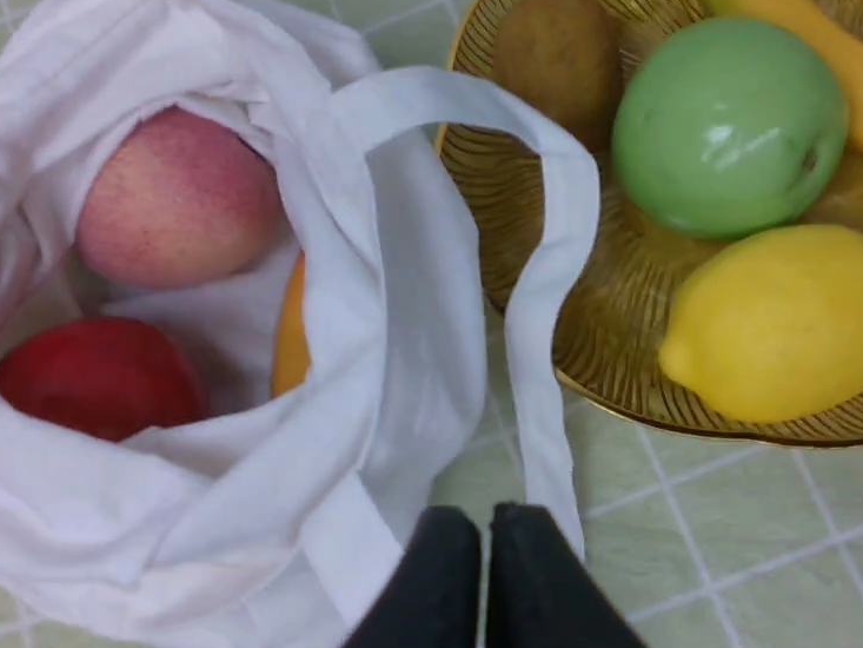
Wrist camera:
Direction check: does moving the green apple at x=725, y=123 to the red apple at x=98, y=375 mean going left or right in the image?
Answer: left
In camera terms, the target is the green apple at x=725, y=123: what left/right, up/down and forward/back move should the blushed fruit at x=179, y=197 make to get there?
Answer: 18.7 cm right / 2.3 cm up / 1.9 cm back
Which way does the soft white cloth bag at x=172, y=517 need to move, left or right, to be horizontally centred in the photo?
Answer: right
